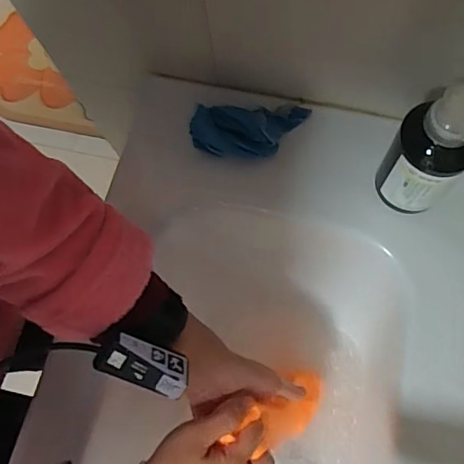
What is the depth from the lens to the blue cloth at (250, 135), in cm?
56.8
